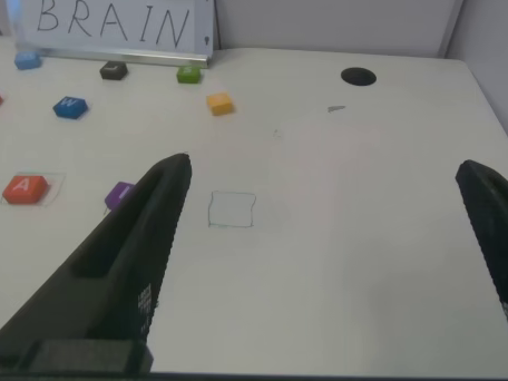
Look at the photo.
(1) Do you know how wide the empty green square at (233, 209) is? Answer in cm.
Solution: That'd be about 4.8 cm.
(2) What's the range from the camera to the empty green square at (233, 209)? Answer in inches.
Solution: I'd say 15.7 in.
